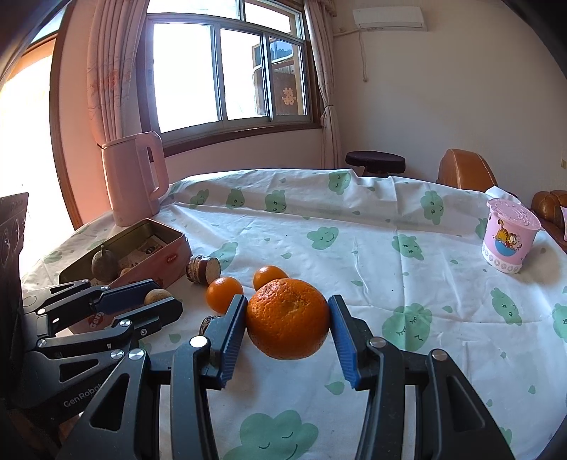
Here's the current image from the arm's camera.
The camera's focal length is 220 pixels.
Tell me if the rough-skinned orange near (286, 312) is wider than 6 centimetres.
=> no
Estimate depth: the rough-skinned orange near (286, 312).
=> about 9.9 centimetres
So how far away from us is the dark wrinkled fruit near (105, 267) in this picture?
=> about 23.2 centimetres
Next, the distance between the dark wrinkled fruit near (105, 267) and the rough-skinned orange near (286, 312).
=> about 29.3 centimetres
